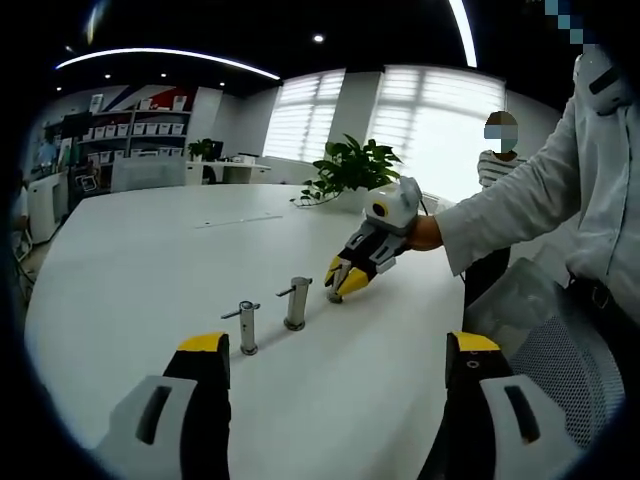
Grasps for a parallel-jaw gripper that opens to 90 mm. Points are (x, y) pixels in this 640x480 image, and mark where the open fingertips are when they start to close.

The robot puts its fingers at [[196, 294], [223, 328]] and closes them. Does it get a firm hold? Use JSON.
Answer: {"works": false, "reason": "finger_hits_object"}

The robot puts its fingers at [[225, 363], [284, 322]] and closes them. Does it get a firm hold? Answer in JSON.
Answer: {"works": false, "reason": "slips"}

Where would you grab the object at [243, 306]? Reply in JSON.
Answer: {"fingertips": [[220, 319], [270, 339]]}

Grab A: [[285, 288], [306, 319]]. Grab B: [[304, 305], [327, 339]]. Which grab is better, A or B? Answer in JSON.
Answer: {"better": "A", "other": "finger_hits_object"}

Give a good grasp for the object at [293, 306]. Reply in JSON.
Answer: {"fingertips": [[268, 299], [324, 306]]}

